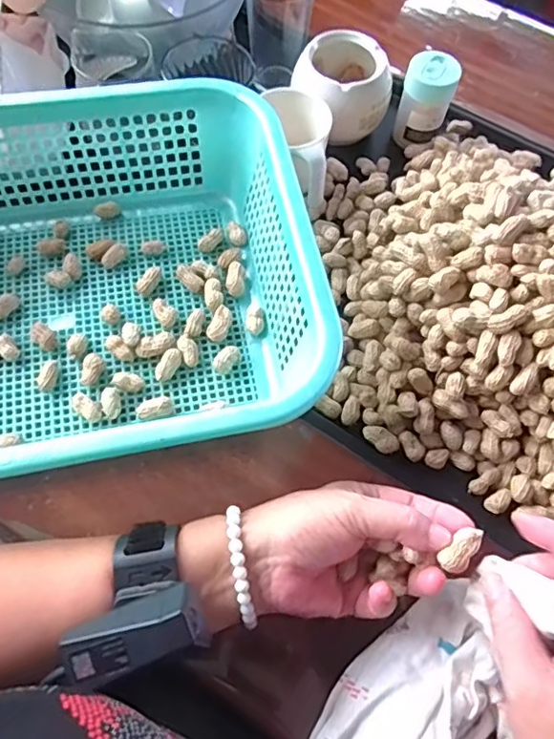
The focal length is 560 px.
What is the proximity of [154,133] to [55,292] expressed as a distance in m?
0.157

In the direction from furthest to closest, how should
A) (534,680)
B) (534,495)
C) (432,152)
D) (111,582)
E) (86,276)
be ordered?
(432,152)
(86,276)
(534,495)
(111,582)
(534,680)

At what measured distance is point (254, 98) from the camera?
440 millimetres

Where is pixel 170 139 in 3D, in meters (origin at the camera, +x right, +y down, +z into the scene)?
(-0.091, -0.196, 0.475)

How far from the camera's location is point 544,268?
1.319 ft

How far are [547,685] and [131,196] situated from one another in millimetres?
469

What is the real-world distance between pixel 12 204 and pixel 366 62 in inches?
15.00

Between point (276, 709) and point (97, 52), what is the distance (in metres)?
0.600

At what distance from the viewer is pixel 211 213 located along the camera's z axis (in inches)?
20.17

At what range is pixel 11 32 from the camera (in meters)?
0.500

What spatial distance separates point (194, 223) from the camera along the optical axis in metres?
0.511

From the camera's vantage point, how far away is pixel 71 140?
45.9cm

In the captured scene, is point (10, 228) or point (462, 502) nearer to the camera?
point (462, 502)

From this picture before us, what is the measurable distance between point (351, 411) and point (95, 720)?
0.901 ft

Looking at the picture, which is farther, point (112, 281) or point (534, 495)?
point (112, 281)

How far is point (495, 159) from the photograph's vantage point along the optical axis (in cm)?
51.9

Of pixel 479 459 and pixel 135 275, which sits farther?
pixel 135 275

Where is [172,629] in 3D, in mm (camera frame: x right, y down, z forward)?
(-48, 120, 257)

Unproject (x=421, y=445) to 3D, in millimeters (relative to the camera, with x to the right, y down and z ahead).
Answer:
(110, 58, 424)

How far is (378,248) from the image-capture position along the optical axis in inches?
19.00

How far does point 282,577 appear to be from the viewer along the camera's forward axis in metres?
0.315

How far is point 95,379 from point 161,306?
0.255 ft

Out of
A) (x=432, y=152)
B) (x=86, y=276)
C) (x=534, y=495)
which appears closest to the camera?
(x=534, y=495)
